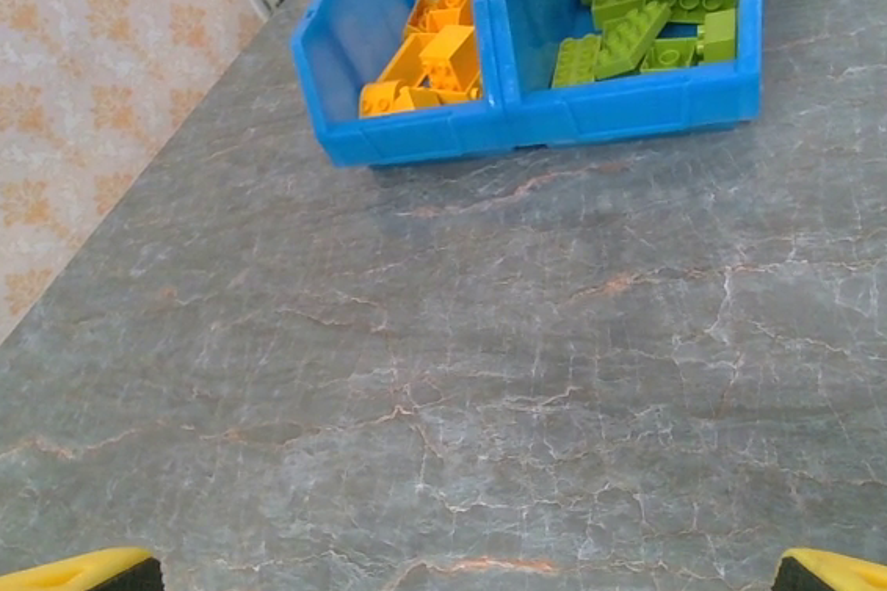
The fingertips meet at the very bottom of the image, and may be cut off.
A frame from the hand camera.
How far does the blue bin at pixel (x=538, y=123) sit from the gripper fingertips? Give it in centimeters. ~36.1 cm.
